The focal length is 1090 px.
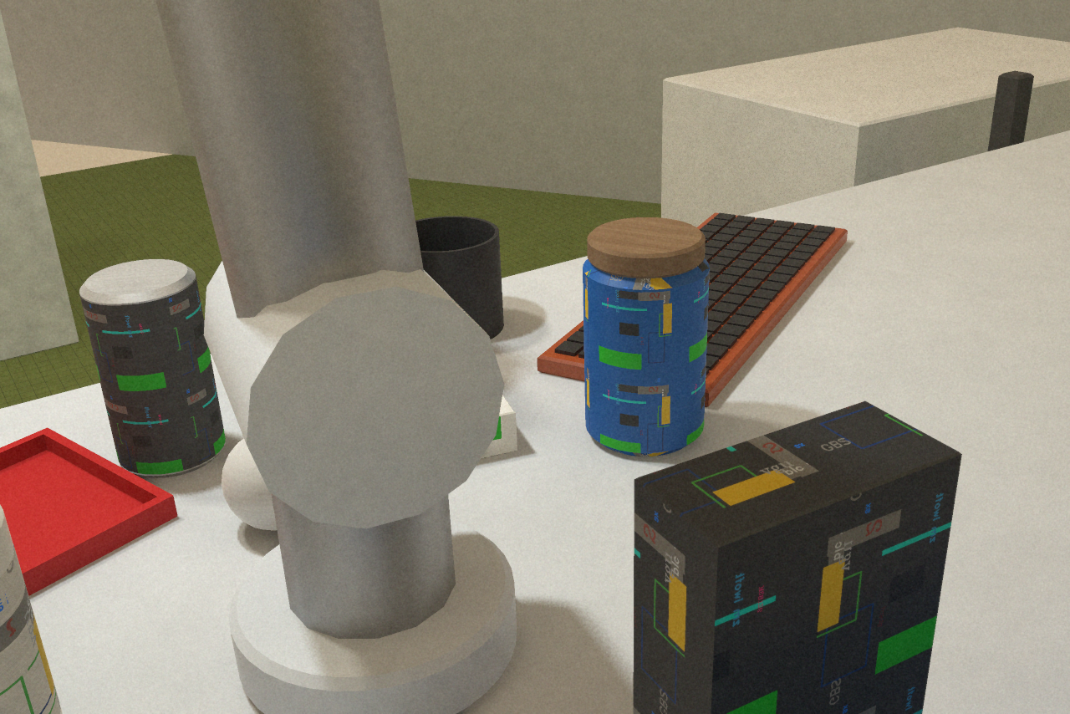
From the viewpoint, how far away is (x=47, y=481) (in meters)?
0.666

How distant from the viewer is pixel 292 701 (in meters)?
0.461

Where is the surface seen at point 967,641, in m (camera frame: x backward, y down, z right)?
(-0.510, 0.134, 0.203)

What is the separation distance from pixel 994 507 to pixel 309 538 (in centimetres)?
38.4

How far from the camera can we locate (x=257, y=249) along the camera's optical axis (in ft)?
1.308

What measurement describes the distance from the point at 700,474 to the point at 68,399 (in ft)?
1.919

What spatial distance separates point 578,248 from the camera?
3.690m

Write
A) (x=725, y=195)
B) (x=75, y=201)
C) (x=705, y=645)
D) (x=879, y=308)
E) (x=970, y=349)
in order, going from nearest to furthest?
(x=705, y=645) < (x=970, y=349) < (x=879, y=308) < (x=725, y=195) < (x=75, y=201)

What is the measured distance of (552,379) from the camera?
77.4 cm

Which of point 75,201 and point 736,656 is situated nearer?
point 736,656

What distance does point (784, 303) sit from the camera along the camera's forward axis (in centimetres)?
85.1

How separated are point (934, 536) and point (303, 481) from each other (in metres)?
0.225

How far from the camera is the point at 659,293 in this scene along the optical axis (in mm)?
620

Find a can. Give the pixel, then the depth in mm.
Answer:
[154, 366], 636 mm

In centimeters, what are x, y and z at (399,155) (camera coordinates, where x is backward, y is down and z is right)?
(-41.5, -7.7, -5.1)

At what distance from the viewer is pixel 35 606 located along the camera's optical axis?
1.837ft

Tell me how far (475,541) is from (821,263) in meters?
0.511
